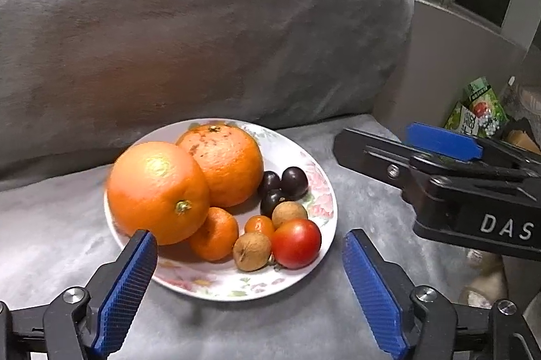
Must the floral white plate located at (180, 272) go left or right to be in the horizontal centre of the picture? right
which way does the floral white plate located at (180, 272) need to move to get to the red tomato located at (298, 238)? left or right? right
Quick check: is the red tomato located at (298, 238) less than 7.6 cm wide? Yes
